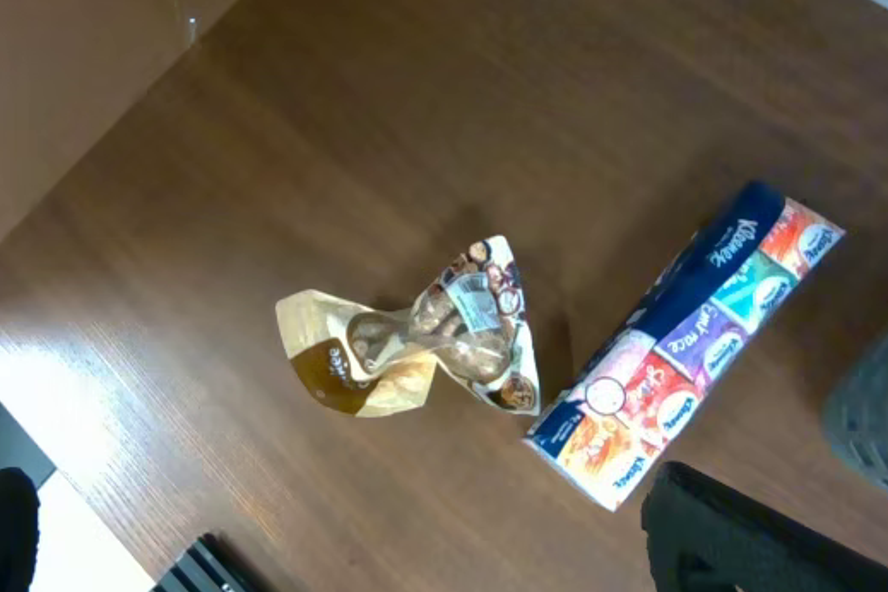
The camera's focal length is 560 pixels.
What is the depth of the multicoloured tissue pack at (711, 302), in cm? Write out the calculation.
Real size ≈ 26.5 cm
Opposite edges: (568, 476), (795, 202)
Apparent size = sqrt((795 - 568)^2 + (476 - 202)^2) = 356 px
Depth = focal length * real size / apparent size = 560 * 26.5 / 356 = 41.7 cm
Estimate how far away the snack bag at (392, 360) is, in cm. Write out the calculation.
Real size ≈ 18.0 cm
Opposite edges: (305, 385), (526, 322)
Apparent size = sqrt((526 - 305)^2 + (385 - 322)^2) = 230 px
Depth = focal length * real size / apparent size = 560 * 18.0 / 230 = 43.8 cm
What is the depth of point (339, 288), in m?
0.506
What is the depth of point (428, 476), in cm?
46.2
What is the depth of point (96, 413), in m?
0.511
